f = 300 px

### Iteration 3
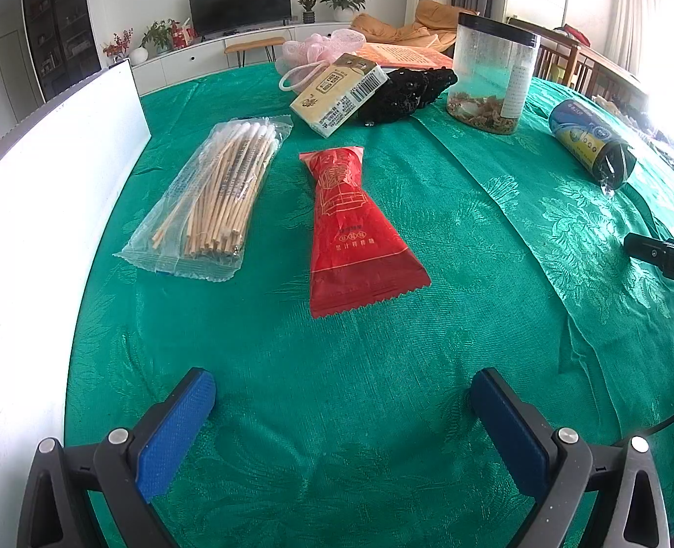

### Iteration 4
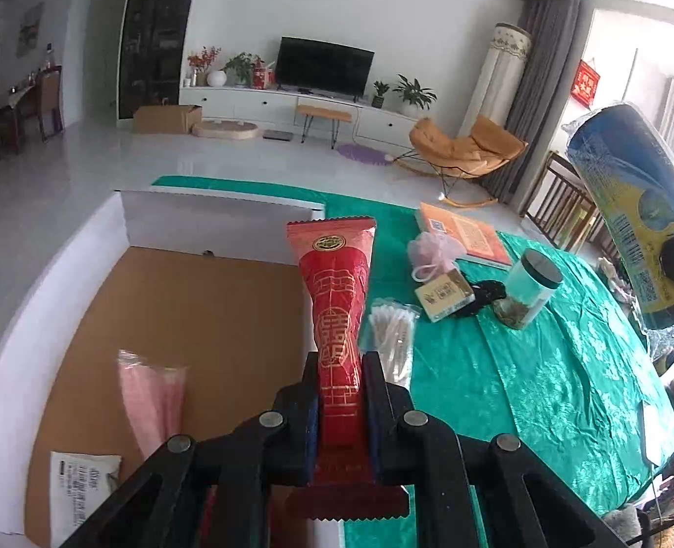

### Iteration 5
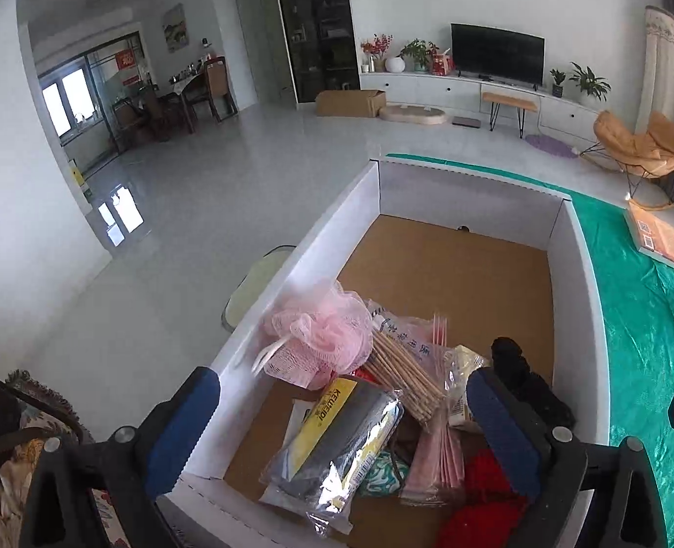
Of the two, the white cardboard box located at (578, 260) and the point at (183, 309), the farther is the point at (183, 309).
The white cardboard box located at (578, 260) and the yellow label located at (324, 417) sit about 30.9 cm from each other.
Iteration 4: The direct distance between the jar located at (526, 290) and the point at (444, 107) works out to 275.7 cm.
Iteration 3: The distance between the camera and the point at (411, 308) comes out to 12.8 cm.
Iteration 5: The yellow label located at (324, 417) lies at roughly 18.8 cm from the camera.
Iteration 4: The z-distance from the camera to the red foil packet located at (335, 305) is 11.0 cm.
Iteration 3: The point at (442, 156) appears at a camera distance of 20.8 cm.
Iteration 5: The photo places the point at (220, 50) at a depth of 294.1 cm.
